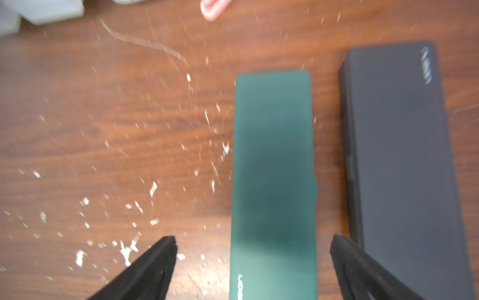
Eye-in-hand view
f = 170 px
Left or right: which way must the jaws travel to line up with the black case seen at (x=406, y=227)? right
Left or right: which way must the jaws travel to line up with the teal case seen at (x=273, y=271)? right
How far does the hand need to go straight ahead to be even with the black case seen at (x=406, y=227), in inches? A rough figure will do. about 1 inch
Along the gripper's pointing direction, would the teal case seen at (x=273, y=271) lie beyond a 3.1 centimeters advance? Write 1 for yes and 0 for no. 0
